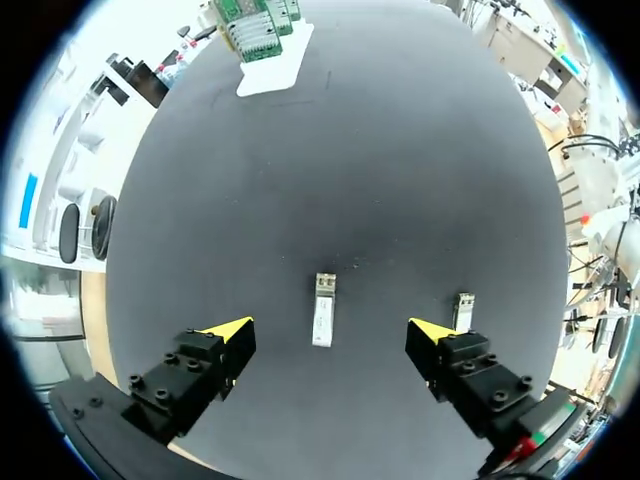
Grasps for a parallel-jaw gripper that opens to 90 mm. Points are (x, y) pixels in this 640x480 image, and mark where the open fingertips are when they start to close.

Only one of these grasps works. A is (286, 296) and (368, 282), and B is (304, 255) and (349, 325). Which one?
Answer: A

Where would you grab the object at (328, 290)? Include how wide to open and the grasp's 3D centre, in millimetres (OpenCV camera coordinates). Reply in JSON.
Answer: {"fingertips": [[301, 308], [349, 312]], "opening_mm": 37, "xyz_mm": [-4, 50, 154]}

